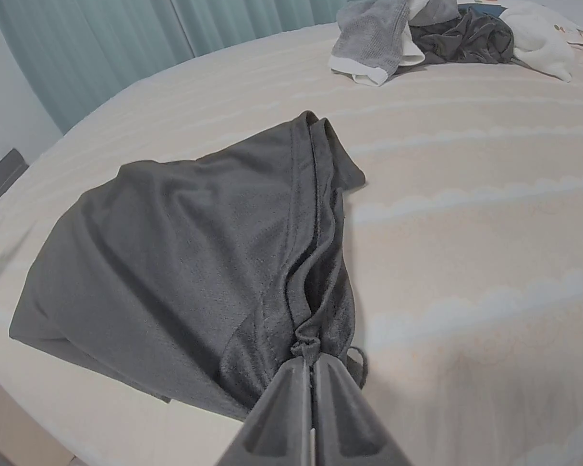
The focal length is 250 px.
Estimate the distance between the camera and point (436, 169).
A) 33 mm
B) 57 mm
C) 97 mm
D) 165 mm
=> D
From this vantage point, how far off is point (260, 89)?
A) 376 mm
B) 651 mm
=> A
Estimate depth: point (319, 241).
A) 58 mm
B) 195 mm
C) 87 mm
D) 130 mm
=> D
Any idea how far point (530, 229) is from point (451, 251)?
A) 120 mm
B) 245 mm
C) 498 mm
D) 59 mm
=> D
Estimate the camera's range to point (318, 112).
A) 467 mm
B) 817 mm
C) 153 mm
D) 267 mm
=> D
What's the 3D distance point (260, 89) to point (319, 241)?
A) 1156 mm
B) 2101 mm
C) 350 mm
D) 637 mm
=> C
How far does the camera sit from point (147, 44)?
A) 2048 mm
B) 1289 mm
=> B
